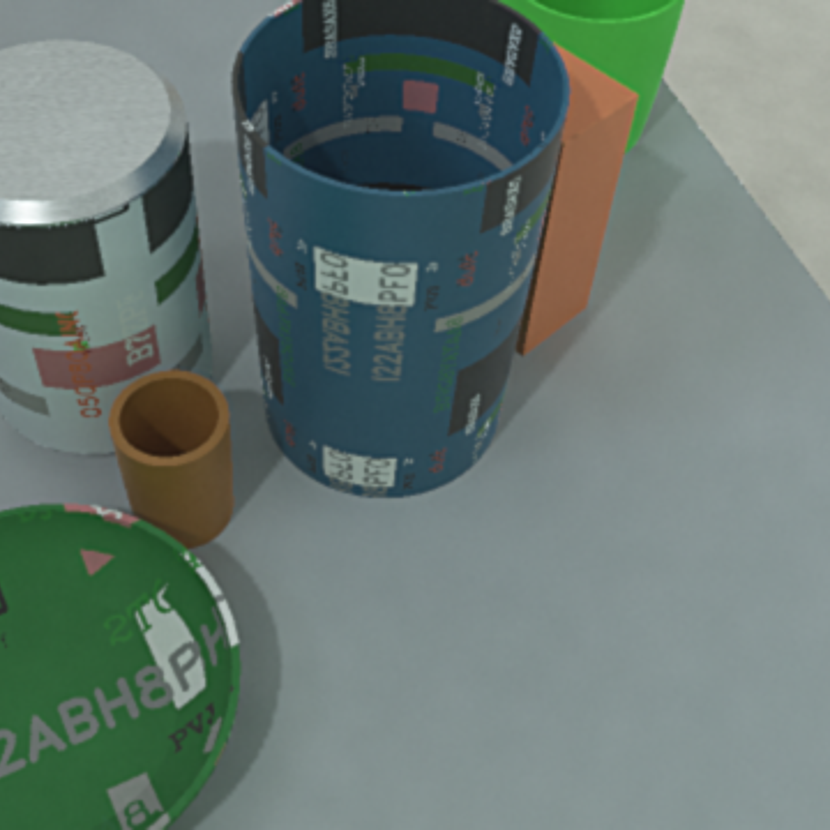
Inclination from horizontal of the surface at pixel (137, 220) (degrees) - 90°
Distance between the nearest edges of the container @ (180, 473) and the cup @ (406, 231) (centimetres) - 1.9 cm
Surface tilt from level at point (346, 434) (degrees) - 88°
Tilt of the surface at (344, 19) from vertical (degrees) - 1°
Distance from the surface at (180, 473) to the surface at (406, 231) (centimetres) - 10.0 cm
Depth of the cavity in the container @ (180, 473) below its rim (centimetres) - 4.3 cm
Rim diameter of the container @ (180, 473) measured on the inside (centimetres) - 2.8 cm
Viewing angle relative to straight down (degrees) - 37°
